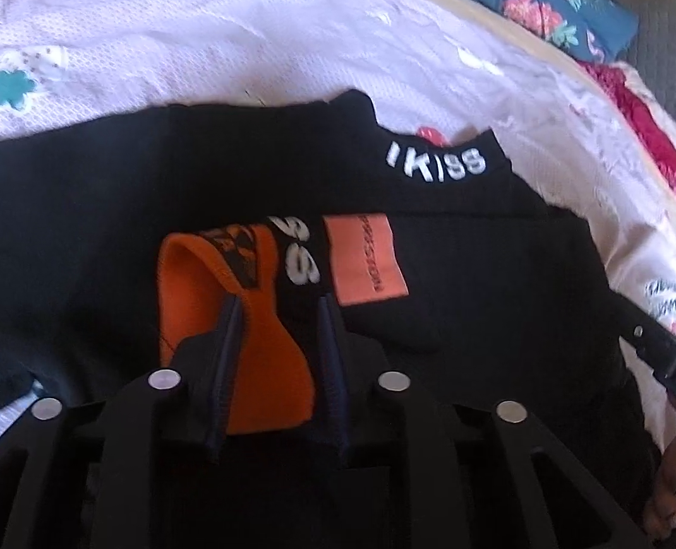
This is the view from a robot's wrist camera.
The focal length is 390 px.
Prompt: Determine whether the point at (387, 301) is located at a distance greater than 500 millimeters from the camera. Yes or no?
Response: No

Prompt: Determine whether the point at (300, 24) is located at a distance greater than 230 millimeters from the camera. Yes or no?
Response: Yes

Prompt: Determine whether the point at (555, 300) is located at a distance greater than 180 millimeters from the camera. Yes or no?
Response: Yes

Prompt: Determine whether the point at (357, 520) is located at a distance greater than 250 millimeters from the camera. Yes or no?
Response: No

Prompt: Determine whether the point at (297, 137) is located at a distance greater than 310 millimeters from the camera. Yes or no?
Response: No

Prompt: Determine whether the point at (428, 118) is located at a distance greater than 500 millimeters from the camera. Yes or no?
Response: No

